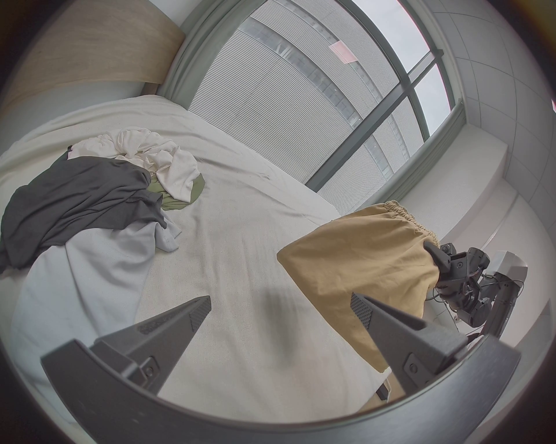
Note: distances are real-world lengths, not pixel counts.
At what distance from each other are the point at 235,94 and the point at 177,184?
103.5 cm

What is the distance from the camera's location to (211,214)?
1.161 feet

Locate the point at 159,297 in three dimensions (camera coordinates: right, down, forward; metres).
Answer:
(-0.171, 0.109, 0.166)

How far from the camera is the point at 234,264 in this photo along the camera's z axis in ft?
0.99

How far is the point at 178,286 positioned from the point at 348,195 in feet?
5.86

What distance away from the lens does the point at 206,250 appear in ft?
0.92

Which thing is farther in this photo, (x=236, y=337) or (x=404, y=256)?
(x=236, y=337)

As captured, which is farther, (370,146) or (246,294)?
(370,146)

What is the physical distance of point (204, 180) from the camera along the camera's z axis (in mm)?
419

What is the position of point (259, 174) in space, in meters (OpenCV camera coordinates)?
(-0.090, -0.245, 0.745)

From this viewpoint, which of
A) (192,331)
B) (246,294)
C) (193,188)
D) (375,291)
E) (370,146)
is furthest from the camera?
(370,146)

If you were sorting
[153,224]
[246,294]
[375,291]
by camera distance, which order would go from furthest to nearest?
[246,294] → [153,224] → [375,291]

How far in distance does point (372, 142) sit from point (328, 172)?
1.912ft

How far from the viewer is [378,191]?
159.3cm

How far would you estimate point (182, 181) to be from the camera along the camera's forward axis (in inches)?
12.89

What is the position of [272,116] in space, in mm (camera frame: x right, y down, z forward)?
(-41, -851, 1049)

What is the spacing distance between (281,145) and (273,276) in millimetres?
1190

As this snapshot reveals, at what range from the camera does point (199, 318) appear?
69 mm

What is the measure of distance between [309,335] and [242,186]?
50.8 centimetres

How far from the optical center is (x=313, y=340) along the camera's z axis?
0.28m

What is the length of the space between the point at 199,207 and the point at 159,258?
0.542 feet

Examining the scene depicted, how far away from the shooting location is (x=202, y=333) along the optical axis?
17.2cm

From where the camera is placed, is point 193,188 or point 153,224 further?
point 193,188
